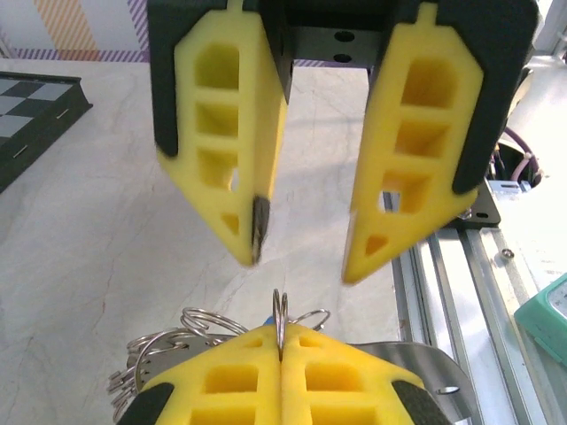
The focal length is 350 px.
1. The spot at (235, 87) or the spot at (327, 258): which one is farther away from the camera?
The spot at (327, 258)
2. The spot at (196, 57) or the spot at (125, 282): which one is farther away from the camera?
The spot at (125, 282)
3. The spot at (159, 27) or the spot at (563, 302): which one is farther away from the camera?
The spot at (563, 302)
